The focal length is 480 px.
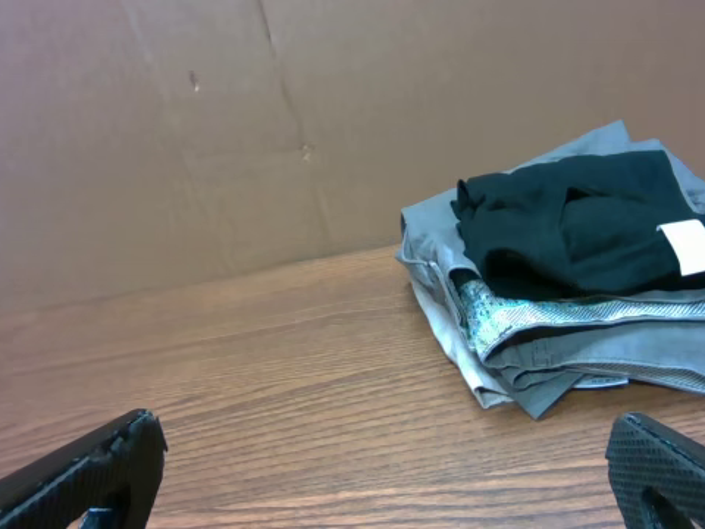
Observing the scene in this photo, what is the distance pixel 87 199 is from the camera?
2.098 ft

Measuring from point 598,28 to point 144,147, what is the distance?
0.553 metres

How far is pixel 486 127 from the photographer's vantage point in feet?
1.873

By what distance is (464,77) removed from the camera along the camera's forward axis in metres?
0.547

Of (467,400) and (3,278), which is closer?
(467,400)

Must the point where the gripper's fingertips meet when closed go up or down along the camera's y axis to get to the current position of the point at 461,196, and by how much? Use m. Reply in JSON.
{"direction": "up", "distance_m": 0.097}

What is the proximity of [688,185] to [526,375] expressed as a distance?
0.798ft

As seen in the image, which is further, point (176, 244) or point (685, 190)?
point (176, 244)

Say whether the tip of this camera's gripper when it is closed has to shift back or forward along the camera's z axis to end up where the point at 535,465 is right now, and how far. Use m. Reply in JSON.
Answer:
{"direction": "forward", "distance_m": 0.193}

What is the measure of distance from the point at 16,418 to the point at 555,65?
67.6 cm

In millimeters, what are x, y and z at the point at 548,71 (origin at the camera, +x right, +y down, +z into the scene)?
(229, -225, 537)

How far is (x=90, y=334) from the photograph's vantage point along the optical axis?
611 mm

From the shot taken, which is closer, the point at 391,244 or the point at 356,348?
the point at 356,348

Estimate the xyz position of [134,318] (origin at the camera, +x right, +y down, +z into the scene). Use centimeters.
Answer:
(-27.6, 6.8, 62.4)

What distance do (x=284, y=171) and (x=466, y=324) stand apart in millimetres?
358

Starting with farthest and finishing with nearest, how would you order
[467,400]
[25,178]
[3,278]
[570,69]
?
[3,278] → [25,178] → [570,69] → [467,400]

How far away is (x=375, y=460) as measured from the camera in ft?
1.059

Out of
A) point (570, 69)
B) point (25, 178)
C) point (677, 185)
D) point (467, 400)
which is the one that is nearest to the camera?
point (467, 400)

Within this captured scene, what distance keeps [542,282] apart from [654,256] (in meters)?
0.070

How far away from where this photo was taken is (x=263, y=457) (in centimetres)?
35.1

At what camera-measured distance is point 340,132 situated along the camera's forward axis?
1.917ft

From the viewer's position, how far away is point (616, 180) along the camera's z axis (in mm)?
389

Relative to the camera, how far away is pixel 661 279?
0.934 feet

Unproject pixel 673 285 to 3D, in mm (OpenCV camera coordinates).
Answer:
(205, 14, 289)

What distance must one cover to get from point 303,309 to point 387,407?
200 millimetres

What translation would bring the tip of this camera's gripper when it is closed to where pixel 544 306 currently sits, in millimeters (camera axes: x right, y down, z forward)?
(122, -7, 214)

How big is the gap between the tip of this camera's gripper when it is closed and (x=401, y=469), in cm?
24.0
